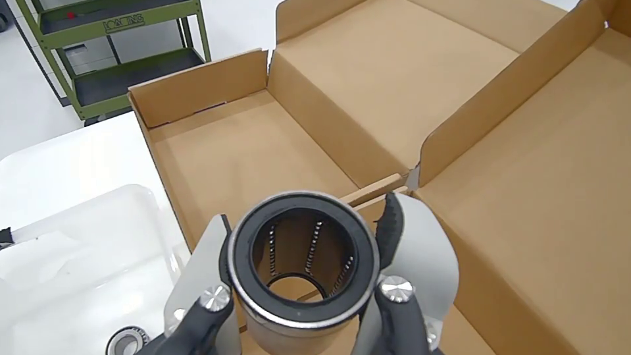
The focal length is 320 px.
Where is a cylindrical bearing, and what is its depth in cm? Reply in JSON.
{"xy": [308, 236], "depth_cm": 12.2}
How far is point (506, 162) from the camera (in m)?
0.243
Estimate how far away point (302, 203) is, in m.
0.111
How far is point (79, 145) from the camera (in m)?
0.464
